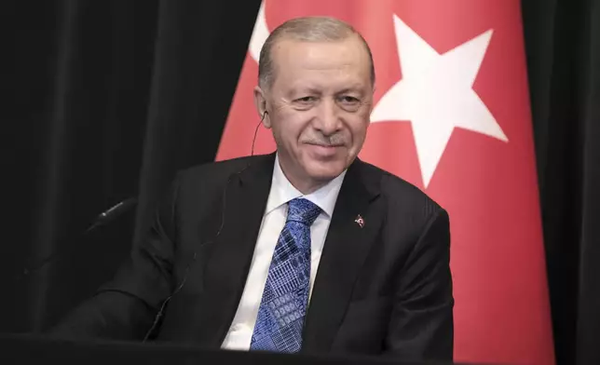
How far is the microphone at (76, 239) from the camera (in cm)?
532.5
